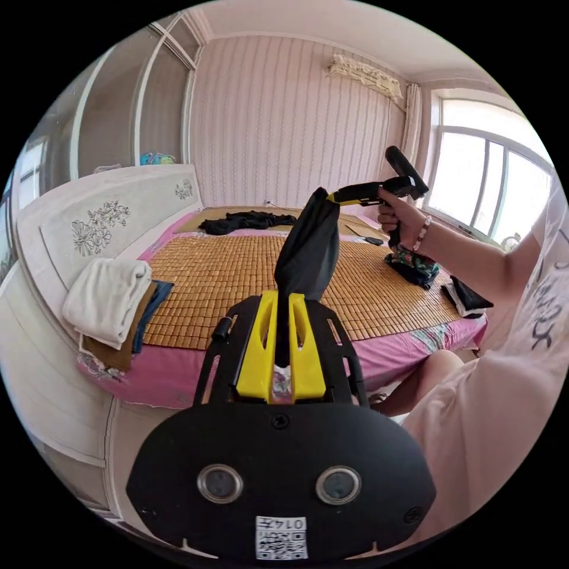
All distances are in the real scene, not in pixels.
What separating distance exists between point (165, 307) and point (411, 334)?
1.157 meters

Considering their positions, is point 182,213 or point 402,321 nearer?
point 402,321

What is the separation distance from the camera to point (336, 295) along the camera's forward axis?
2.714 ft

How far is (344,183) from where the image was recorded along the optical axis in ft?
7.301

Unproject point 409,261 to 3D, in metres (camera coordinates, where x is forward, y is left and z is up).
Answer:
(1.024, -0.893, 0.205)

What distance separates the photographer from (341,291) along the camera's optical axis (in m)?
0.858

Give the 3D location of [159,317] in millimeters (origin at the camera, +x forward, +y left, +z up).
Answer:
(590, 553, -122)

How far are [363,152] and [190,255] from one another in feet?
9.256

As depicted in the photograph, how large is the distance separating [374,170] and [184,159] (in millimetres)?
2926

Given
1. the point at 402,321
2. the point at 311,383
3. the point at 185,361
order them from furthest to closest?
1. the point at 402,321
2. the point at 185,361
3. the point at 311,383

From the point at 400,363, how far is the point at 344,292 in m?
0.445

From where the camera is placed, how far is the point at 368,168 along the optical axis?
2.094 m

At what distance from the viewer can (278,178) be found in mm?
2116

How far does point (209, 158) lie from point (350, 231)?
2161 mm

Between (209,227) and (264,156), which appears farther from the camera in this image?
(264,156)

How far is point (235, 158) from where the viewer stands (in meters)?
1.833

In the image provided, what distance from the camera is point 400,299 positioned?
0.845m

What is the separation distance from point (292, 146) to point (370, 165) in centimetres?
130.3

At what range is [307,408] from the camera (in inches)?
1.96

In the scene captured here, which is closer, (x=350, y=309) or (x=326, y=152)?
(x=350, y=309)

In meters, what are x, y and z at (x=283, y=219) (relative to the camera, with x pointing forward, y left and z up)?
(1.697, 0.051, 0.750)

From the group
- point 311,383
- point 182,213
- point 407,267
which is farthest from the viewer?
point 182,213

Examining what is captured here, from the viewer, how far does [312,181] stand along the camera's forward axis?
7.201 ft
